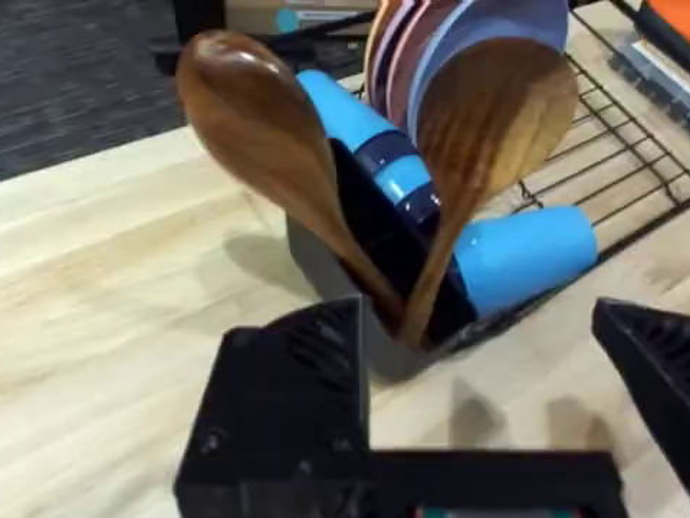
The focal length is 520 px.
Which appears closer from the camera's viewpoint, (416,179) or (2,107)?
(416,179)

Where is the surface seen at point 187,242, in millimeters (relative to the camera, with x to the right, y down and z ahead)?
(-131, -14, 442)

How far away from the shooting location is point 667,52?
0.60 metres

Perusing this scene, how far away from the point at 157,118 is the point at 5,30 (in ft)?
1.95

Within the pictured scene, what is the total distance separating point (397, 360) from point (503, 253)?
0.11 m

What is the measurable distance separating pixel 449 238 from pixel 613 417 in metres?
0.27

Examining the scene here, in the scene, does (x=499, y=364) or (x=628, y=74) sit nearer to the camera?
(x=499, y=364)

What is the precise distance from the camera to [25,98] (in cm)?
159.6

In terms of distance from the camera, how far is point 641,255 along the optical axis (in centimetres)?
50.4

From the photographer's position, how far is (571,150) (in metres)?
0.56

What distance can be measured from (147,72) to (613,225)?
1.60 metres

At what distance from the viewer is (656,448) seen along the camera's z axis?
41.0 centimetres

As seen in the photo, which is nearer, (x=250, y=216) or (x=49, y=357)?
(x=49, y=357)

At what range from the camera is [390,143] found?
1.322 ft

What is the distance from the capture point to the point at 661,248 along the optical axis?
0.51 metres

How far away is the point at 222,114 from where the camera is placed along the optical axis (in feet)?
0.80

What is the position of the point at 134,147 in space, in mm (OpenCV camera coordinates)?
(-189, -100, 481)

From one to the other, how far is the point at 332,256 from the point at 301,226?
0.04 m

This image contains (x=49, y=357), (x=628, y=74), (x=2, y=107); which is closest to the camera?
(x=49, y=357)

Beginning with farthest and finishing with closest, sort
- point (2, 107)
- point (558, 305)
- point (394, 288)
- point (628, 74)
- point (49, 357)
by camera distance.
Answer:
point (2, 107) → point (628, 74) → point (558, 305) → point (49, 357) → point (394, 288)

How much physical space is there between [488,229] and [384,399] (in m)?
0.15

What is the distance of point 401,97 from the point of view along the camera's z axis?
16.25 inches

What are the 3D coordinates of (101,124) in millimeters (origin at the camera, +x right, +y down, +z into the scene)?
(-720, -398, 1587)
